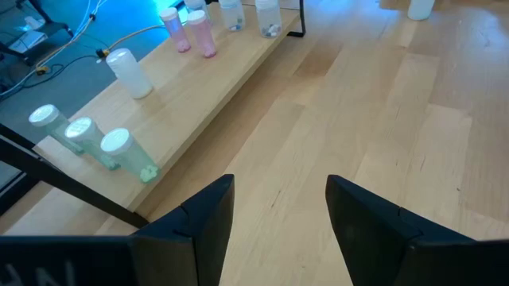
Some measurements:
the white cap located at (44, 114) sideways correction:
left: 24.0 cm
the pink bottle located at (199, 23) sideways correction:
left: 9.0 cm
the white cap located at (44, 114) forward distance from tips along the approach axis:
17.2 cm
